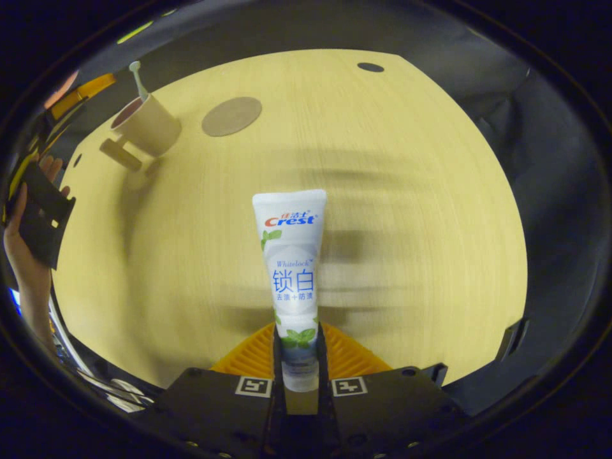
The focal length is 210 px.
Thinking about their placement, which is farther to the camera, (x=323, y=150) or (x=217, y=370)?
(x=323, y=150)

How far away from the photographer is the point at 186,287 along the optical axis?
0.18m

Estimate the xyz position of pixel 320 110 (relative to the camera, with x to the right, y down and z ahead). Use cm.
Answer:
(2.0, -17.2, 21.9)

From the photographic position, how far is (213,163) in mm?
214

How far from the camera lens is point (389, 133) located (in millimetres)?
202

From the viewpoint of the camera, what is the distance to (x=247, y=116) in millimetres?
227

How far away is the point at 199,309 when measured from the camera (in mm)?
169

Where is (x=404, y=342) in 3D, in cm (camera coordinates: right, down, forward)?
(9.4, 12.0, 15.0)

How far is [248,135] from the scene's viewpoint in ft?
0.72

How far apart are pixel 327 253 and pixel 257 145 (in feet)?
0.52

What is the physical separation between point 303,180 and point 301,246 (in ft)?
0.37

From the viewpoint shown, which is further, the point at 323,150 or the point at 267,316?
the point at 323,150

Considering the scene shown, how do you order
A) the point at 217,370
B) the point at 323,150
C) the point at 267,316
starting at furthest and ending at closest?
the point at 323,150, the point at 267,316, the point at 217,370

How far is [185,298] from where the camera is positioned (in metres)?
0.17

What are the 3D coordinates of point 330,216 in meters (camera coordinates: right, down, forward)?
(0.023, -0.014, 0.186)

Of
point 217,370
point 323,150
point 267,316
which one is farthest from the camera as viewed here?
point 323,150

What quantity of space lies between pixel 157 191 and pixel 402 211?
0.29m

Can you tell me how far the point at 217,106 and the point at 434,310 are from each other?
0.41 meters

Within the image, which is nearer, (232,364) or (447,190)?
(232,364)

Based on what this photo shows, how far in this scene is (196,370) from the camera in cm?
5.9

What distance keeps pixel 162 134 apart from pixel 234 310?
265 millimetres

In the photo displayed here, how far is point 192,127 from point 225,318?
0.29 m

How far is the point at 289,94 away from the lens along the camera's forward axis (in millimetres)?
235
